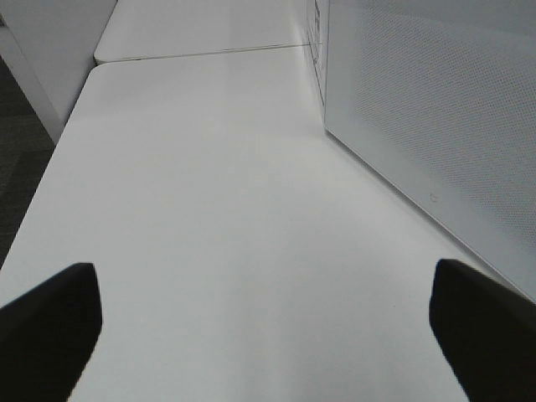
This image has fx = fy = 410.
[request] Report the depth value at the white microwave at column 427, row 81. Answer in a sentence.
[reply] From where the picture was taken, the white microwave at column 427, row 81 is about 0.353 metres away.
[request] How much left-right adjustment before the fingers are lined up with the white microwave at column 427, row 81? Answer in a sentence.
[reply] The side-to-side move that centers the gripper on the white microwave at column 427, row 81 is 0.140 metres right.
